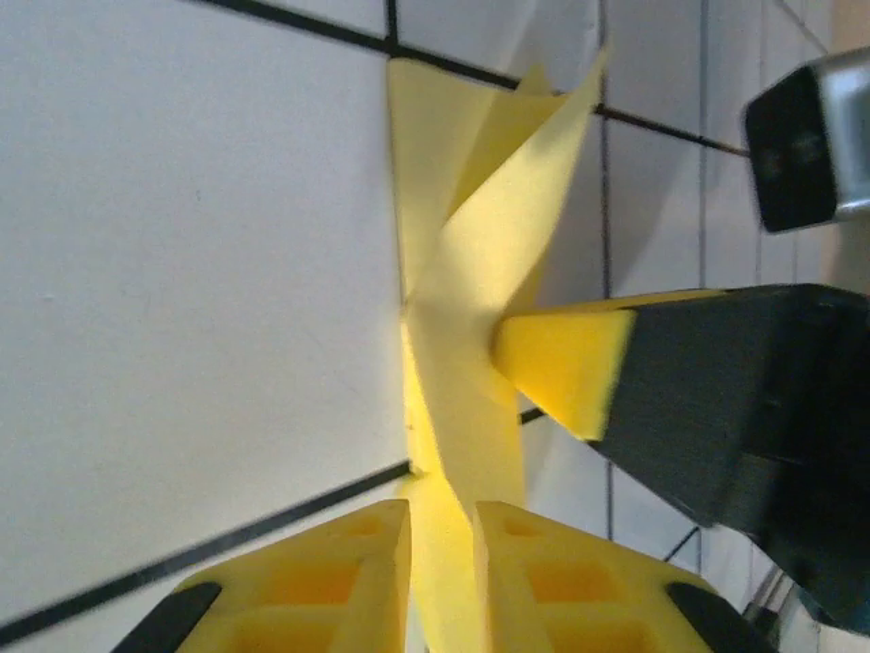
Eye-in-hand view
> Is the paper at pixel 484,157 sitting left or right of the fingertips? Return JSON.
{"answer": "right"}
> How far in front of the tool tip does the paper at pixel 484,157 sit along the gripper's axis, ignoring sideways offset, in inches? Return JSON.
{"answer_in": 3.3}
